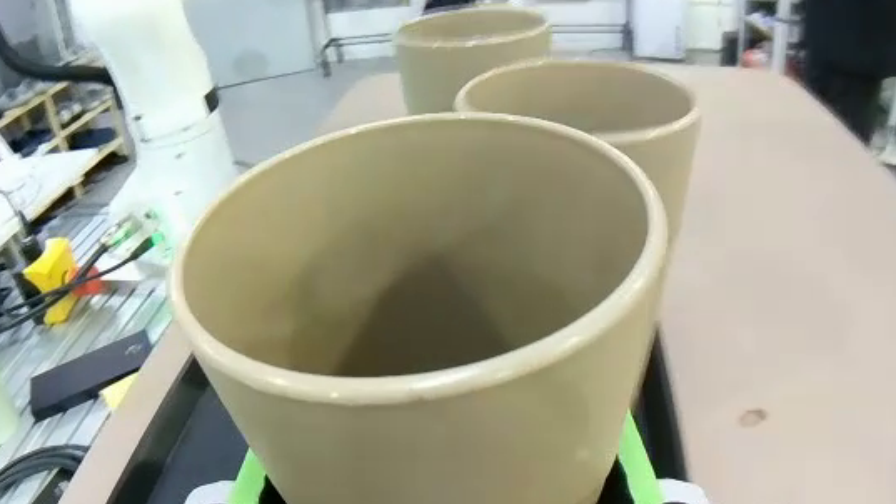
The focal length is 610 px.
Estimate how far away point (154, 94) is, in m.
0.603
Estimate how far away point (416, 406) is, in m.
0.067
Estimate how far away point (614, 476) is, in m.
0.113
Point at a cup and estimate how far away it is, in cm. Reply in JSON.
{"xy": [449, 47], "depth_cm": 27.4}
